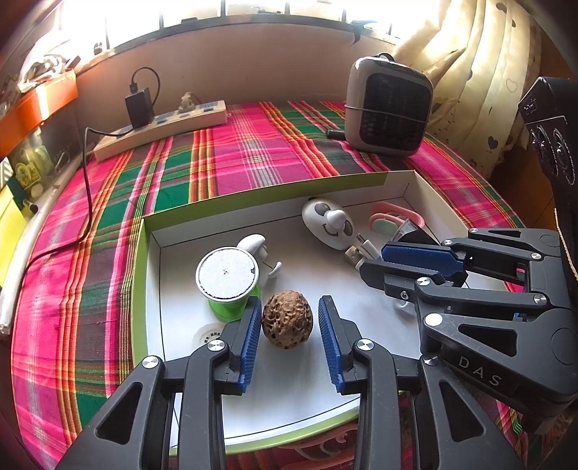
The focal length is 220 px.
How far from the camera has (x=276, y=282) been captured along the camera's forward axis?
146 mm

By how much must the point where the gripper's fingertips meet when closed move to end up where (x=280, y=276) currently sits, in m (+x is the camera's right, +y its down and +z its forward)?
(-0.006, -0.014, 0.019)

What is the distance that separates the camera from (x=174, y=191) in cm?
20.4

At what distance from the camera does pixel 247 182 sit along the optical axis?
0.21 metres

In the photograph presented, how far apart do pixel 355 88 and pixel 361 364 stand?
0.27m

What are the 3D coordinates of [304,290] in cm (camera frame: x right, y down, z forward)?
(1.0, 2.9, 14.3)

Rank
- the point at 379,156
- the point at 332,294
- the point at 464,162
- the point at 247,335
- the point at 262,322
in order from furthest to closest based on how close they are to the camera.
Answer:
the point at 464,162
the point at 379,156
the point at 332,294
the point at 262,322
the point at 247,335

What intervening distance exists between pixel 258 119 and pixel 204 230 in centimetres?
26.6

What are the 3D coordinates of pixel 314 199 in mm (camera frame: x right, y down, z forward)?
(19, -34, 162)

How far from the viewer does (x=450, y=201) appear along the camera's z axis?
0.22 metres

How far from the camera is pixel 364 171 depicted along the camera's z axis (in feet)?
0.78

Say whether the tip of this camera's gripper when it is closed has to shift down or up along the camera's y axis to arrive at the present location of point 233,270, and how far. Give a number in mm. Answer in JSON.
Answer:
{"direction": "up", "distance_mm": 22}

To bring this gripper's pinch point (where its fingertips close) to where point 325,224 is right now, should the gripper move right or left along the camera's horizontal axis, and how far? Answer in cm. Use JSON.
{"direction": "right", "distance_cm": 2.5}

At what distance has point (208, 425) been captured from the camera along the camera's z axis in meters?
0.04

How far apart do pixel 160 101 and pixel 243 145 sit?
31.8 cm

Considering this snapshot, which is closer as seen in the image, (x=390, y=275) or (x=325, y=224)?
(x=390, y=275)

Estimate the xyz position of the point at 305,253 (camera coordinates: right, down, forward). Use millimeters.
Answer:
(12, 6, 161)

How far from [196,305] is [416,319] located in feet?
0.49

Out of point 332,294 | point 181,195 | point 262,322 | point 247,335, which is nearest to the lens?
point 247,335

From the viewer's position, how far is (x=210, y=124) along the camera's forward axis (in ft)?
1.01

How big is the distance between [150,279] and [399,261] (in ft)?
0.54

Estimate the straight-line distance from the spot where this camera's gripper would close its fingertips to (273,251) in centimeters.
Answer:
4.5

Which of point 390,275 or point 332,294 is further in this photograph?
point 332,294

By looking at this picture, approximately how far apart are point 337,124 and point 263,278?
318mm

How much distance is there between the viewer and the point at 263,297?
0.14 meters

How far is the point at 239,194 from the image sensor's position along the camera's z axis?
14.8 cm

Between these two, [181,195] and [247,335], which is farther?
[181,195]
